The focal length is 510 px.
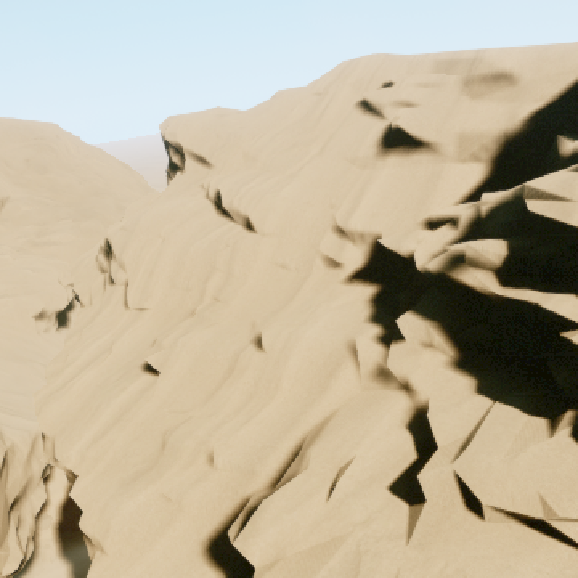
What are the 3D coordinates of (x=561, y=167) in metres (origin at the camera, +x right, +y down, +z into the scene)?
(3.12, -1.39, 6.51)

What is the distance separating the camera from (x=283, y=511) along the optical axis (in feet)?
15.8

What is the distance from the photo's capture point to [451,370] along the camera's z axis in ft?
19.3

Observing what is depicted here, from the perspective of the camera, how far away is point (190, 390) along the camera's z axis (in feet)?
25.4

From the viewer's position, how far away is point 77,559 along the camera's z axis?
70.0ft

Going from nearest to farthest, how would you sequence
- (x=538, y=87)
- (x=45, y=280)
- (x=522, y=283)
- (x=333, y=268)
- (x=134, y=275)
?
(x=522, y=283) → (x=538, y=87) → (x=333, y=268) → (x=134, y=275) → (x=45, y=280)

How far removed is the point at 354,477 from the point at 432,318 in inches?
93.0

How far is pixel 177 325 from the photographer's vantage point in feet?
30.7

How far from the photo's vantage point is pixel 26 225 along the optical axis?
35250 mm

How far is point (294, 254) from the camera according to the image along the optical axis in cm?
923

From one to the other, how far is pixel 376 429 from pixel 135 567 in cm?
321

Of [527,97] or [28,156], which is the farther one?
[28,156]

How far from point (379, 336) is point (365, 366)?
52 centimetres

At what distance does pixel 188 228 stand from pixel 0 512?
13.8m

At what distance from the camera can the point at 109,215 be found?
41.1 metres

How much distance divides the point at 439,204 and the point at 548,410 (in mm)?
3913

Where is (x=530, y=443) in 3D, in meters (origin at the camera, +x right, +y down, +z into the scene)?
(1.97, 1.29, 4.45)

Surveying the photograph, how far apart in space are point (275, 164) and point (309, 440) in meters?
6.81

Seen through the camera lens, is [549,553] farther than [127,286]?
No

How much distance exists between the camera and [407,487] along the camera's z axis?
4.77 m

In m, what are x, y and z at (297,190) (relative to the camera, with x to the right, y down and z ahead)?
(0.12, -1.87, 10.04)

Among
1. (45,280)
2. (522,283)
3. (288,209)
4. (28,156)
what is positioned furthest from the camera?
(28,156)

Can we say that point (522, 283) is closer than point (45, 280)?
Yes
